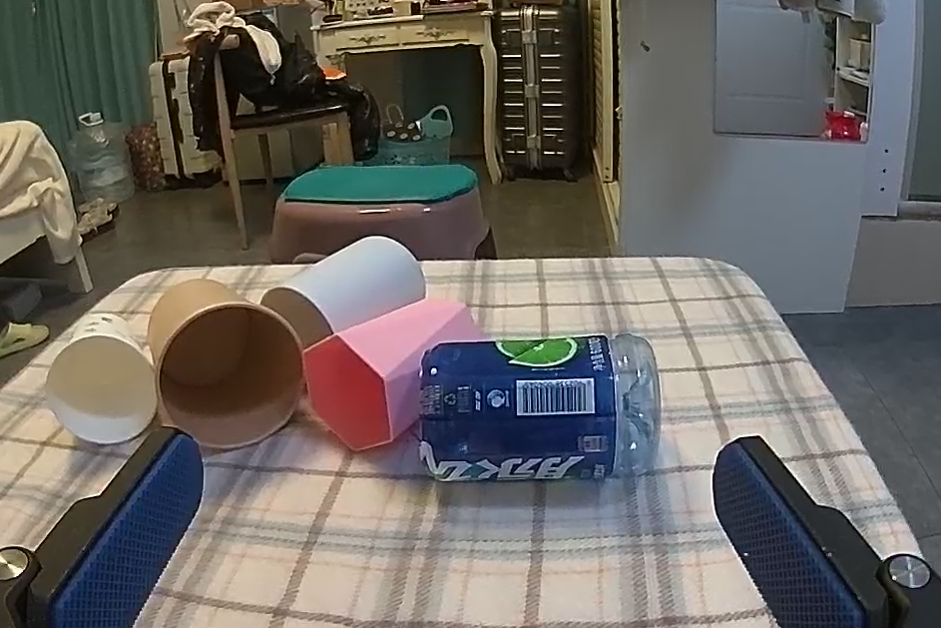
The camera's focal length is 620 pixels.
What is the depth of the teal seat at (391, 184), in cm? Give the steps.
Actual span ≈ 30.5 cm
Edge pixels: (287, 186), (476, 183)
Span in pixels = √((476 − 287)² + (186 − 183)²) = 189 px
Depth = focal length × actual span / span in pixels = 620 × 30.5 / 189 = 100.1 cm
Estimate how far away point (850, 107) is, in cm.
130.2
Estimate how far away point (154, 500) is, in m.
0.086
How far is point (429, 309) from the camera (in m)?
0.357
